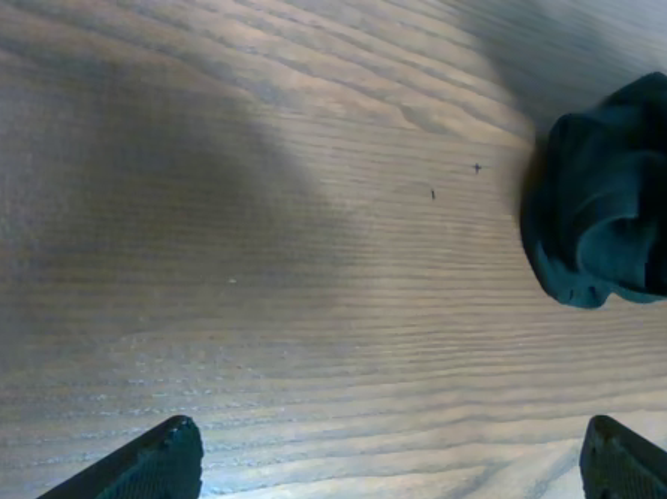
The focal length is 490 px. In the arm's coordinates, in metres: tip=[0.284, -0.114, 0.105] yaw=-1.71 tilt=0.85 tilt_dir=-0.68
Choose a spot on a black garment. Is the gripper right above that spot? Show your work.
Black garment: at (651, 156)
Where the gripper would land: (233, 412)
Error right in the picture ≈ 0.195 m
Error up in the picture ≈ 0.132 m
Picture right, in the arm's axes = (cos(yaw), sin(yaw)) = (cos(-1.71), sin(-1.71)) = (-0.139, -0.990)
Picture up, in the arm's axes = (-sin(yaw), cos(yaw)) = (0.990, -0.139)
Move = error right × picture right + error up × picture up = 0.195 × (-0.139, -0.990) + 0.132 × (0.990, -0.139) = (0.104, -0.211) m
Goal = tip + move = (0.284, -0.114) + (0.104, -0.211) = (0.388, -0.325) m
Length of the move = √(0.104² + (-0.211)²) = 0.235 m
Lined up (within 0.02 m)? 0.235 ≥ 0.02, so no
